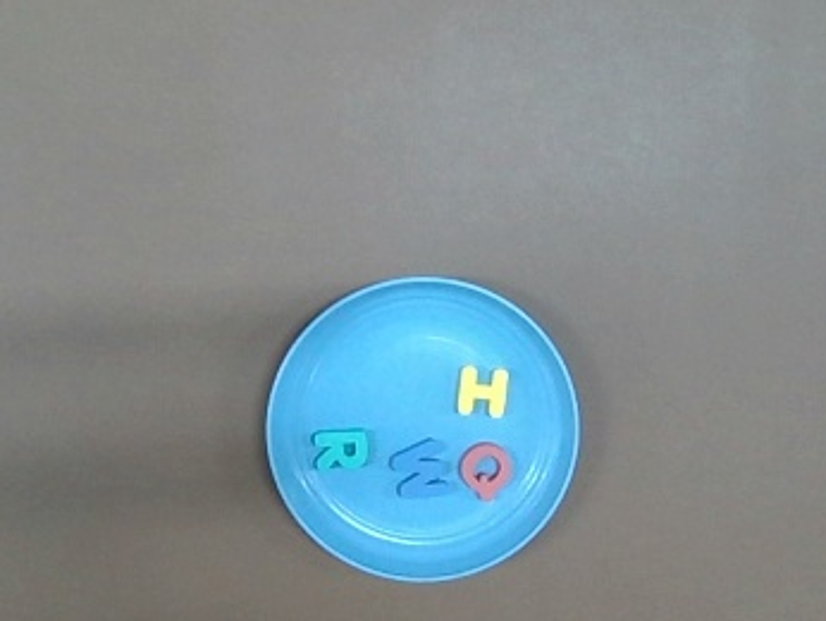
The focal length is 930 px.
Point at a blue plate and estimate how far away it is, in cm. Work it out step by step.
Location: (426, 426)
Edges: (268, 428), (578, 428)
Apparent size = 578 - 268 = 310 px
Actual size ≈ 19.7 cm
Distance from the camera = focal length * actual size / apparent size = 930 * 19.7 / 310 = 59.1 cm
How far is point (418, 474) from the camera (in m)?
0.605
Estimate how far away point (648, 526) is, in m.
0.617
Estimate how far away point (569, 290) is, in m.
0.594
